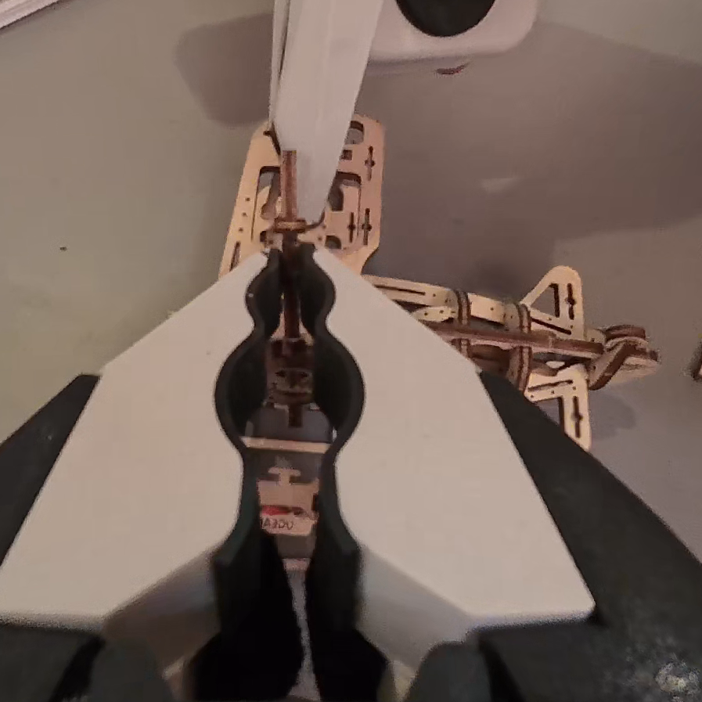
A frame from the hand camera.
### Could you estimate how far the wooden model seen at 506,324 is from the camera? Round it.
18 cm

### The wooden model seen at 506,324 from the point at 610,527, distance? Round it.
11 cm

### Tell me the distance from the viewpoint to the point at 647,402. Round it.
23 cm

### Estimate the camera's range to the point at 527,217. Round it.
24 cm

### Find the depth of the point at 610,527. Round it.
8 cm

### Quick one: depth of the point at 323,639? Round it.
19 cm

